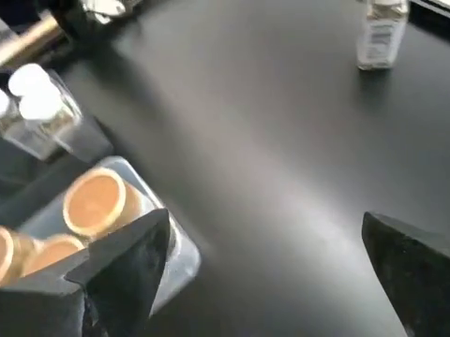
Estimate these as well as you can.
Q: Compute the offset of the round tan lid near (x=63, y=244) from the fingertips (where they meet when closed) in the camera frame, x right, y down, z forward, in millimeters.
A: -158, 43, 138
